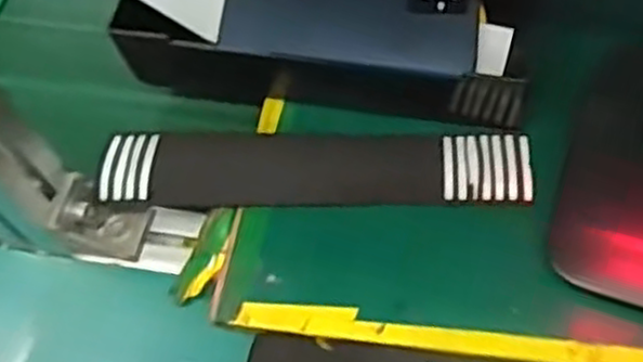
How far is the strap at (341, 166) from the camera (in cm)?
46.9
